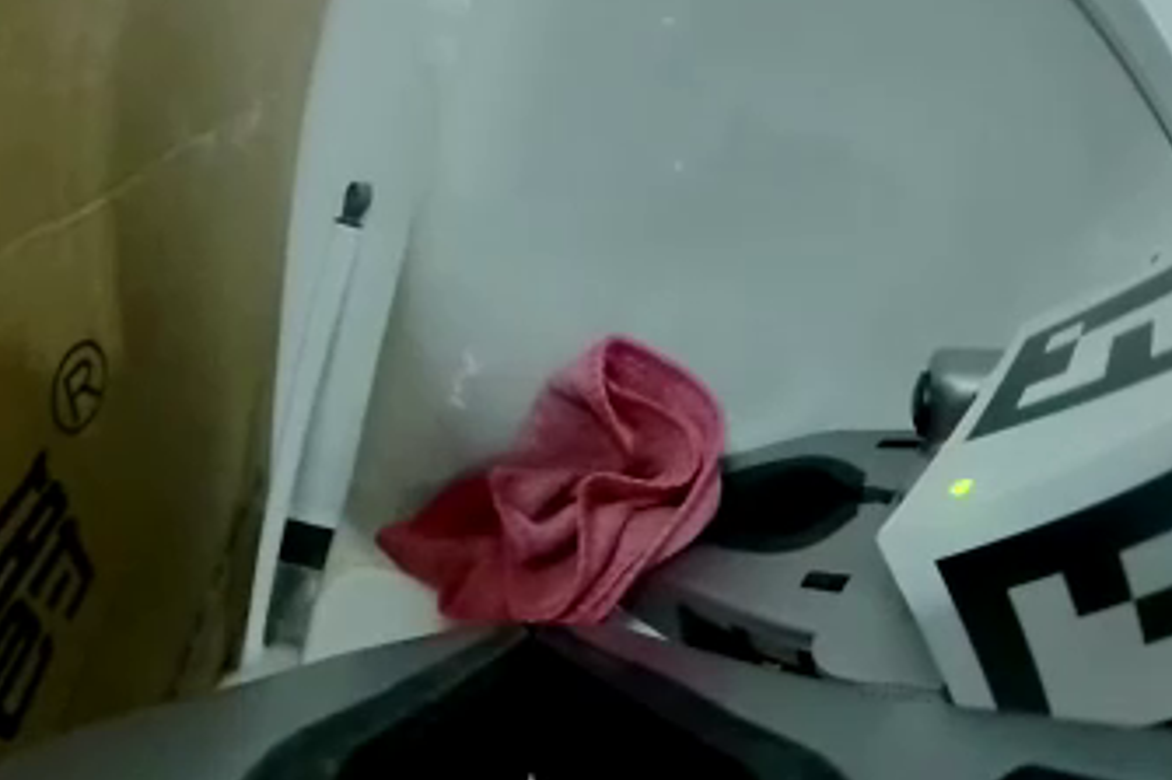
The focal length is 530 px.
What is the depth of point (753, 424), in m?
0.191
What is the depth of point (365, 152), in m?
0.330
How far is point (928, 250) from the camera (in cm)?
14.9
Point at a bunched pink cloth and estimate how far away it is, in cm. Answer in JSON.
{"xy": [572, 487], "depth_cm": 16.0}
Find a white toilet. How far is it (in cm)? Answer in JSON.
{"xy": [802, 71], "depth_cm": 12.0}
